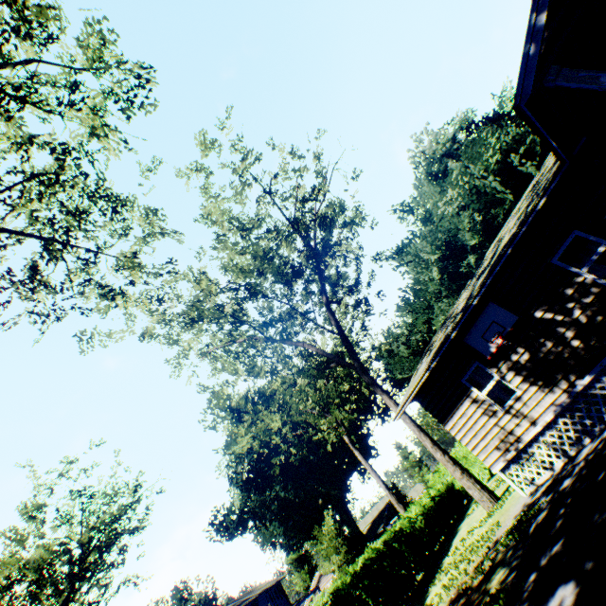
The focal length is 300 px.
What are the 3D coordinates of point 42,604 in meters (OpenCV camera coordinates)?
(-26.68, 30.84, 30.98)

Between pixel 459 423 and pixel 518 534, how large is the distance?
4.31m

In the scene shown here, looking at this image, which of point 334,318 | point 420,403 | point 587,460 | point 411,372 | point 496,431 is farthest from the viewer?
point 411,372

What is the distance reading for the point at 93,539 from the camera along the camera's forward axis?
33.6 metres

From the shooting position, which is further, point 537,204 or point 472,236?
point 472,236

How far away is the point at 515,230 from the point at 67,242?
46.9ft

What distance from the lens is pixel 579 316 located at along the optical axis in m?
8.78

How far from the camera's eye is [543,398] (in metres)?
9.59

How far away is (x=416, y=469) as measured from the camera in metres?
74.7

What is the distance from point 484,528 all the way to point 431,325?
45339 mm

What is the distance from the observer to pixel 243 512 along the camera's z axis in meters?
40.7

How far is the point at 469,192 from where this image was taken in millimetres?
30938

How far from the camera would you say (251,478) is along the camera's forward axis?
39750 millimetres

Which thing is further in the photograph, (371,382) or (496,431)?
(371,382)

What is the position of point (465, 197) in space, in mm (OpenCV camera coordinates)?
(14897, -9685, 27797)

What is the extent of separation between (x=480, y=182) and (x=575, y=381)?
2344cm

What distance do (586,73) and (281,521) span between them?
47824 millimetres

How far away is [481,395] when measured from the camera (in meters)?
10.9

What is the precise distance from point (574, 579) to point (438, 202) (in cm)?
3490

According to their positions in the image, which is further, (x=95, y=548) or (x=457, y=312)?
(x=95, y=548)

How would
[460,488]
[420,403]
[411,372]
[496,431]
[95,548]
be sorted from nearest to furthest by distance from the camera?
[496,431] → [420,403] → [460,488] → [95,548] → [411,372]

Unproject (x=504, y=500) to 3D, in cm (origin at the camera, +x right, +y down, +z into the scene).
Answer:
(827, 811, 1245)

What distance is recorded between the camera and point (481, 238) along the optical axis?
1098 inches
